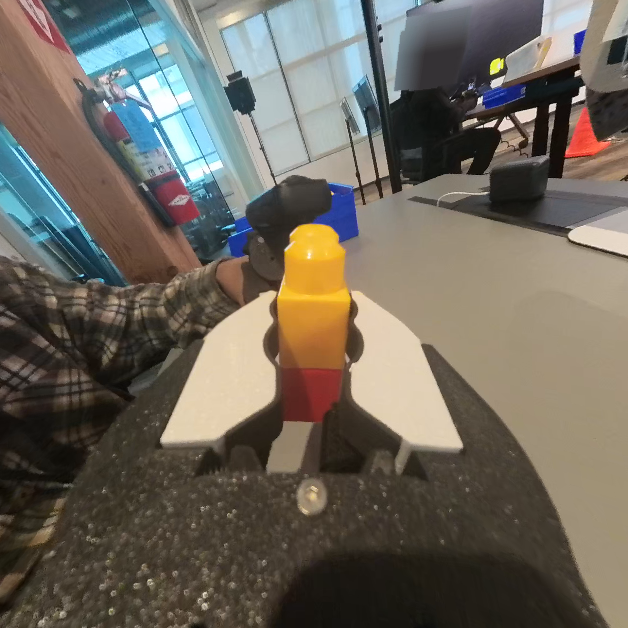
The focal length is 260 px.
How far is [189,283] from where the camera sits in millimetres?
350

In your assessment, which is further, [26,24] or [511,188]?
[26,24]

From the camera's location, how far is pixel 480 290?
0.990 feet

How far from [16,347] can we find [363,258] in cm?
48.5

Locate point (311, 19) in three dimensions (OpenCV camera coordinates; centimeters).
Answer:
(-3.7, -440.9, 394.4)

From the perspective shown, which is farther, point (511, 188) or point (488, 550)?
point (511, 188)

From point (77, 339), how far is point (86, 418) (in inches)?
4.44

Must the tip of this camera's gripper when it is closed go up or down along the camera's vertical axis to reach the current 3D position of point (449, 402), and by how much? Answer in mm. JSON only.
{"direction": "down", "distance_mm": 34}

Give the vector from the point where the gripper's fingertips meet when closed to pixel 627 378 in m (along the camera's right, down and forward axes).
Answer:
(0.211, 0.053, 0.034)

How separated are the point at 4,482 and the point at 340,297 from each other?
0.356 meters

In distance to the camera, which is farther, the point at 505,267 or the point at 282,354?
the point at 505,267

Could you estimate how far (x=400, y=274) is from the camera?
0.393 meters

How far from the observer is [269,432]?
7.3 cm

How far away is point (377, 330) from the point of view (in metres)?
0.100

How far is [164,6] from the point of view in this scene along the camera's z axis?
2.360 m

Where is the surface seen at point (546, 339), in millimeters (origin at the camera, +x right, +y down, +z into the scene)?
(196, 21, 223)

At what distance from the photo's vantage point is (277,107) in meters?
4.390

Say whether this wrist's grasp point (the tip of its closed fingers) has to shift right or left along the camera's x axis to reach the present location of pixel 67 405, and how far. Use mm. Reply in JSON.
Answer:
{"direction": "left", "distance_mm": 290}

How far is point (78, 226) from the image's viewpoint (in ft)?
14.048

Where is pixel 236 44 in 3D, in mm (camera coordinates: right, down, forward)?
(-1154, -4034, 3946)

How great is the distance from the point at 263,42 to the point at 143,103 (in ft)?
15.645

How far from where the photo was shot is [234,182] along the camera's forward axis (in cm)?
433.5

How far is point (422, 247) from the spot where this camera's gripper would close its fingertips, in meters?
0.366

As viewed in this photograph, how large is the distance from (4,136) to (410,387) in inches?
223.15

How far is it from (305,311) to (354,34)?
19.451ft

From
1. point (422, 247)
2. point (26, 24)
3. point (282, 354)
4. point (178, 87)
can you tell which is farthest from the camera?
point (178, 87)

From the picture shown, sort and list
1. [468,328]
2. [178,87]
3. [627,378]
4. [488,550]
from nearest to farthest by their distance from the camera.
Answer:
[488,550] < [627,378] < [468,328] < [178,87]
